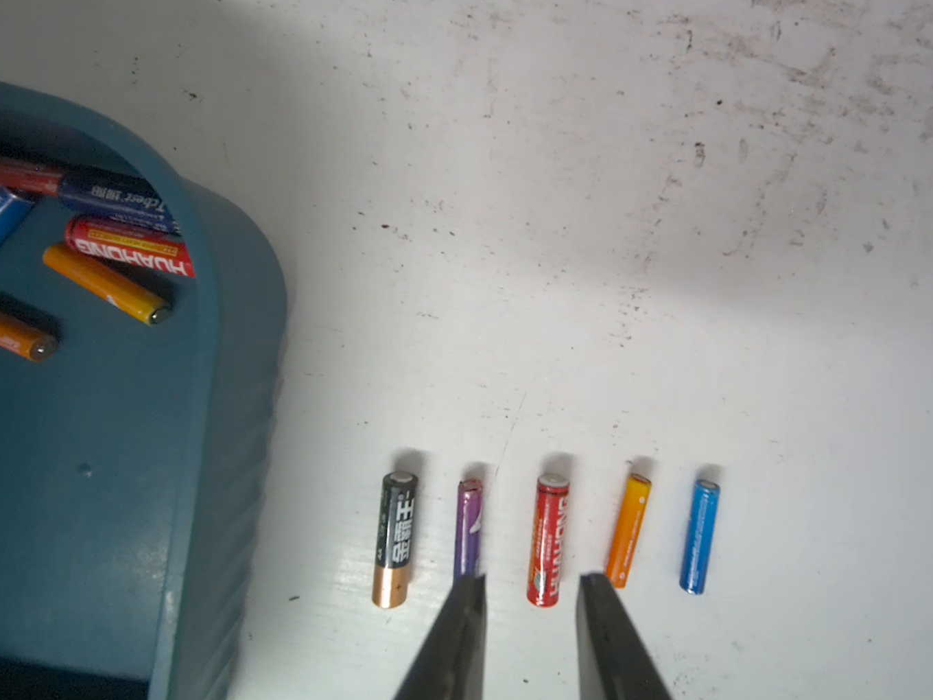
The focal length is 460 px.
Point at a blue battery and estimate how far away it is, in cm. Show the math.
Position in the image: (704, 488)
Endpoints: (690, 593), (708, 480)
Apparent span = sqrt((708 - 690)**2 + (593 - 480)**2) = 114 px
True span ~ 4.4 cm
Depth = focal length * true span / apparent span = 460 * 4.4 / 114 = 17.8 cm
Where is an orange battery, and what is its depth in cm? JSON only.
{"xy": [82, 268], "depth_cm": 16.9}
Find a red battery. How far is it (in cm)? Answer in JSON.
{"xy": [553, 486], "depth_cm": 18.1}
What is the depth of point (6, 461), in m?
0.181
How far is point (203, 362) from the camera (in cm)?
12.0
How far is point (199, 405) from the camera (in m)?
0.121
